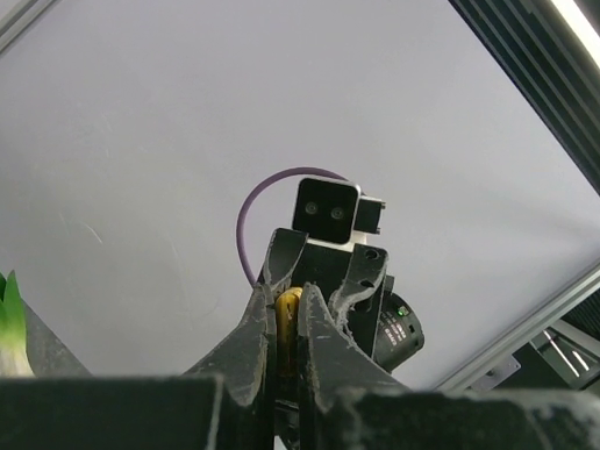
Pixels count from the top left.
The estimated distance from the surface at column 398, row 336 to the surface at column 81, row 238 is 70.8 cm.
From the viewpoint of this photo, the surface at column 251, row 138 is 83.1 cm away.
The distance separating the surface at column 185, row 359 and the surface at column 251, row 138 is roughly 44.2 cm.
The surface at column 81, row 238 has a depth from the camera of 84.8 cm.
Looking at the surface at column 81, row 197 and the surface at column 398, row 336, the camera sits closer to the surface at column 398, row 336.
